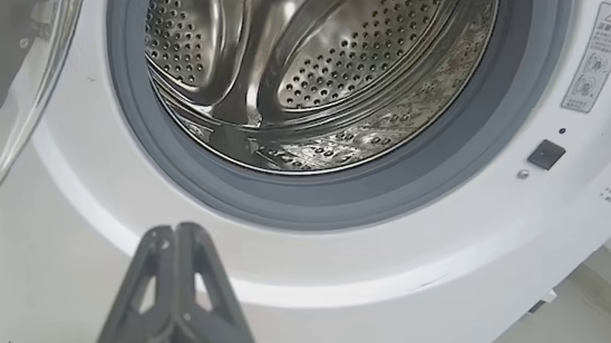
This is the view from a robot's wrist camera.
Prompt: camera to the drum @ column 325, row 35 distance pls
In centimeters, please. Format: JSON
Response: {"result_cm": 82.9}

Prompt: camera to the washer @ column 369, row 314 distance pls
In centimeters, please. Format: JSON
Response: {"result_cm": 55.9}

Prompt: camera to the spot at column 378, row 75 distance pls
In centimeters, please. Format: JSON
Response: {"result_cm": 86.2}

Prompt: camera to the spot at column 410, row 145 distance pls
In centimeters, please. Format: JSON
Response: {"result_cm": 53.1}

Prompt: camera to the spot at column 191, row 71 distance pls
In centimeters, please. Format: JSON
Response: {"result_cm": 81.7}

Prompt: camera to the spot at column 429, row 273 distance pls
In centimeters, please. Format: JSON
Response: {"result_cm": 55.0}

